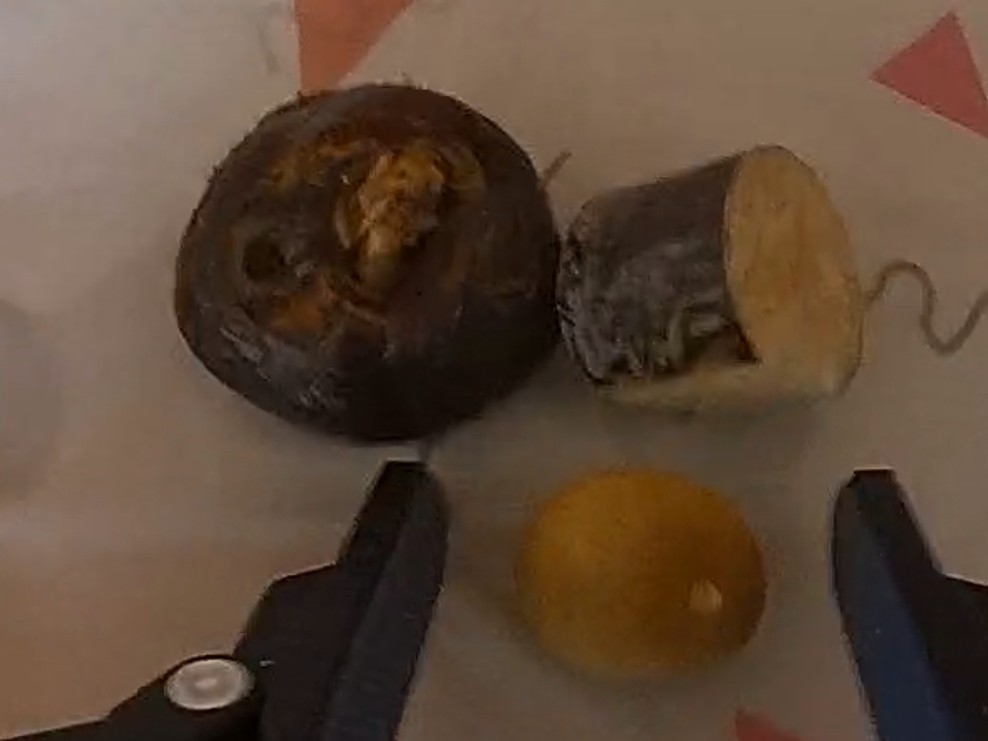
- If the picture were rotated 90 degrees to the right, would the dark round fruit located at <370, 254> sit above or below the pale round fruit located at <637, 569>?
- above
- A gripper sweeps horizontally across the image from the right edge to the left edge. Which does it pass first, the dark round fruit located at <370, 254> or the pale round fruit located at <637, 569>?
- the pale round fruit
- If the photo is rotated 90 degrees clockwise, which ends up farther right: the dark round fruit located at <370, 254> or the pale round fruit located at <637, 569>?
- the dark round fruit
